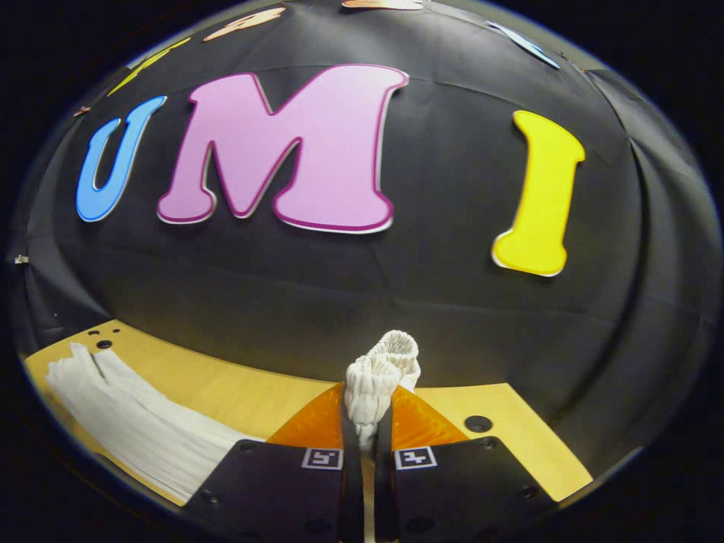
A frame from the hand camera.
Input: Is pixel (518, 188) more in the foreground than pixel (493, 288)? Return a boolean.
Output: True
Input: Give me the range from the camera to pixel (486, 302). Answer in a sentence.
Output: The range from the camera to pixel (486, 302) is 0.392 metres.
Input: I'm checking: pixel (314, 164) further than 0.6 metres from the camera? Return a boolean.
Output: False
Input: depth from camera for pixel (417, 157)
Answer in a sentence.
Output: Pixel (417, 157) sits 0.307 metres from the camera.
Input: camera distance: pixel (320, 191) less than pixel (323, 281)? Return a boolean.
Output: True
